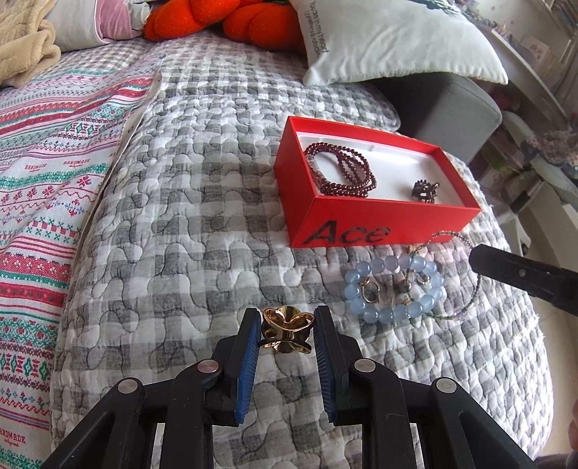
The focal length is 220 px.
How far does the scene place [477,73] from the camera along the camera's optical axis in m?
0.312

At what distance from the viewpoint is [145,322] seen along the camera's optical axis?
14.0cm

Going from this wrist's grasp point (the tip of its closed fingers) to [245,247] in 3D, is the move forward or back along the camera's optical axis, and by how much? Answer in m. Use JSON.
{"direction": "forward", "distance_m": 0.059}

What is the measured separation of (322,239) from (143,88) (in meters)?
0.357

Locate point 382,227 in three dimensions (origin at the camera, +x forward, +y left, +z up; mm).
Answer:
(199, -73, 12)

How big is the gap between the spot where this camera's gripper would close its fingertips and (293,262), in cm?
6.6

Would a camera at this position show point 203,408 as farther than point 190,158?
No

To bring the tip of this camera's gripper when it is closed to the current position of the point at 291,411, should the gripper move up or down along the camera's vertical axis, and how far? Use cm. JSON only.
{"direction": "down", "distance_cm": 6.2}

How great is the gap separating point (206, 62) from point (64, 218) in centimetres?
37.0

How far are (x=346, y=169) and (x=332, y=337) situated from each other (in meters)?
0.159

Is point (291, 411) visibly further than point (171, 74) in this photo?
No

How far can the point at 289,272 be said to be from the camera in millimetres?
187

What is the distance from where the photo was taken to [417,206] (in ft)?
0.594

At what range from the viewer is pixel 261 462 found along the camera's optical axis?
0.354ft

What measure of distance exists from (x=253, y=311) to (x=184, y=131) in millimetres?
216

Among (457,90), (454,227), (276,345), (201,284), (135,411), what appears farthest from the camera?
(457,90)

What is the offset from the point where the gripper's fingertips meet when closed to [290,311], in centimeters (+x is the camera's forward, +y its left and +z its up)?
(-1.1, -0.1, 0.3)

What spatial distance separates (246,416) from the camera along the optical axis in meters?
0.123

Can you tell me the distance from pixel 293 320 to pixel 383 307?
10.3 centimetres

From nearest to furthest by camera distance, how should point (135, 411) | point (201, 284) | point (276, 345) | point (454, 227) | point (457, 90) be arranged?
point (135, 411) < point (276, 345) < point (201, 284) < point (454, 227) < point (457, 90)

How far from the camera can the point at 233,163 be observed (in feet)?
0.765

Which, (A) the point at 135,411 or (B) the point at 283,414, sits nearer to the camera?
(A) the point at 135,411

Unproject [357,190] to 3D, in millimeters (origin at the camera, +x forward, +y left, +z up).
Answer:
(187, -49, 38)

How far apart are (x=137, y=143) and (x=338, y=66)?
341mm

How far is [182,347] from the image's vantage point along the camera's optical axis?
5.39 inches

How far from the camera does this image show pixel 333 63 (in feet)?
1.211

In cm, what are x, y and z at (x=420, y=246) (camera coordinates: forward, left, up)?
(23.7, -12.8, -0.4)
